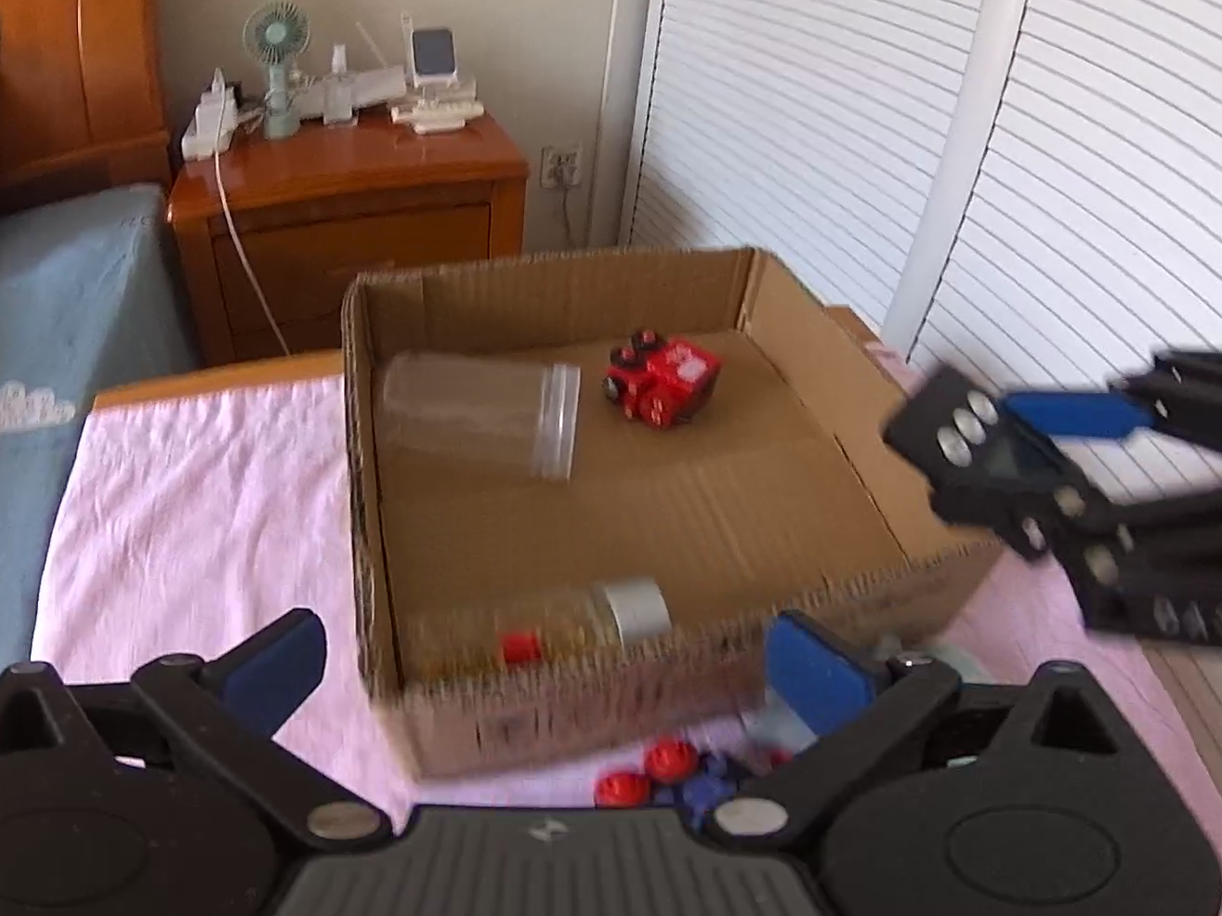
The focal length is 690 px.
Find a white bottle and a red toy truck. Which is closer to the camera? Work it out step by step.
White bottle: at (340, 82), depth ~ 91.3 cm
Red toy truck: at (660, 379), depth ~ 35.9 cm
Comparison: 35.9 < 91.3
Closer to the camera: red toy truck
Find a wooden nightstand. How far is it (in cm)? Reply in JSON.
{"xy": [324, 207], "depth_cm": 81.4}
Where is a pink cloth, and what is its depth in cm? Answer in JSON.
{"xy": [201, 522], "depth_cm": 31.8}
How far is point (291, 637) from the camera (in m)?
0.12
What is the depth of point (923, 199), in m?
0.64
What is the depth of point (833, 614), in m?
0.22
